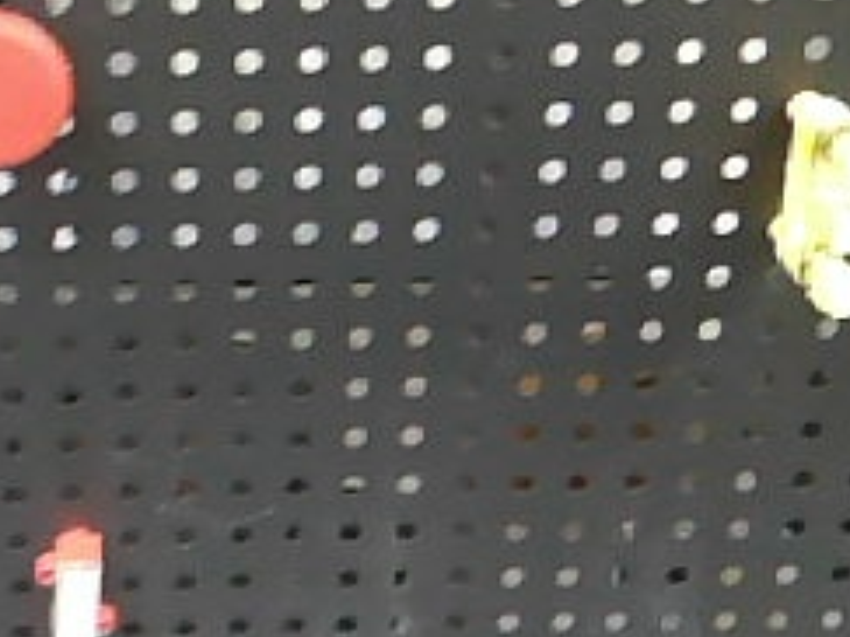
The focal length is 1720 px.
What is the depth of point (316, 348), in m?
0.464
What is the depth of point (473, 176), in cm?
44.2
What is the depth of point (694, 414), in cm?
47.7
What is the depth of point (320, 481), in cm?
48.2
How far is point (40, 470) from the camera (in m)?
0.478
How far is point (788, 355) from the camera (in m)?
0.472
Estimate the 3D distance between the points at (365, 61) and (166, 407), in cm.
11.1
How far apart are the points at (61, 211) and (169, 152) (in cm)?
3.2
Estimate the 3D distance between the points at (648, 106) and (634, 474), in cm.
10.8
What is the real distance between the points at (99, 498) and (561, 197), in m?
0.151
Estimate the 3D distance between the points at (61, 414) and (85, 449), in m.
0.013
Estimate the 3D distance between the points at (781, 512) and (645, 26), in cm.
15.4
